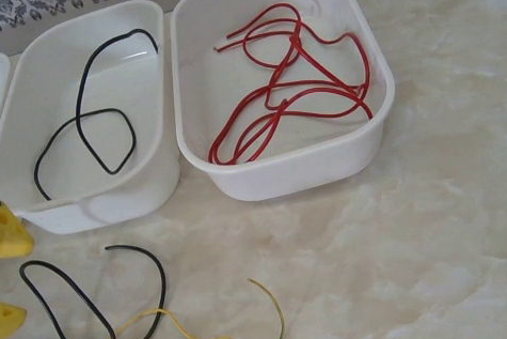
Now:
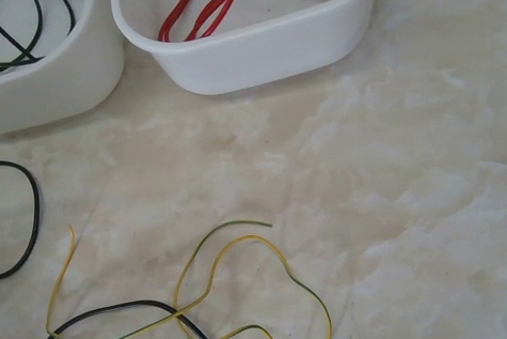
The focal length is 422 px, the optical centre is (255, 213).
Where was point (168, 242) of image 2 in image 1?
[216, 326]
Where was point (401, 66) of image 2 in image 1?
[409, 177]
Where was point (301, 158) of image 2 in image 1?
[328, 254]
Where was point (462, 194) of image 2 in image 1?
[468, 284]
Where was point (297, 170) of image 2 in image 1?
[325, 264]
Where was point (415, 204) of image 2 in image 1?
[428, 293]
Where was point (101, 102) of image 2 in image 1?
[159, 206]
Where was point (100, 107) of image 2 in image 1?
[158, 210]
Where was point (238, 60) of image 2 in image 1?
[276, 176]
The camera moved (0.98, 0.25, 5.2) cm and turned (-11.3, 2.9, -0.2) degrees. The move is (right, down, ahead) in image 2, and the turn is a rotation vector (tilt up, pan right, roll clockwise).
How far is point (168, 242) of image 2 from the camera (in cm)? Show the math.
Match in image 1: (216, 326)
Lens distortion: small
Corrected for the turn = (216, 326) rotated by (11.3, -2.9, 0.2) degrees = (196, 240)
Parallax in x = 196 - 168 = 28 px
Pixels from centre = 196 - 255 = -59 px
Depth = (focal length * move right - pixels from centre * move ahead) / parallax = (422 * 0.98 - (-59) * 5.2) / 28 = (413.56 - (-306.8)) / 28 = 720.36 / 28 = 25.7 cm
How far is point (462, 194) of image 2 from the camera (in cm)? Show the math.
Match in image 1: (468, 284)
Lens distortion: small
Corrected for the turn = (468, 284) rotated by (11.3, -2.9, 0.2) degrees = (439, 200)
Parallax in x = 439 - 462 = -23 px
Pixels from centre = 439 - 255 = 184 px
Depth = (focal length * move right - pixels from centre * move ahead) / parallax = (422 * 0.98 - 184 * 5.2) / (-23) = (413.56 - 956.8) / (-23) = -543.24 / (-23) = 23.6 cm
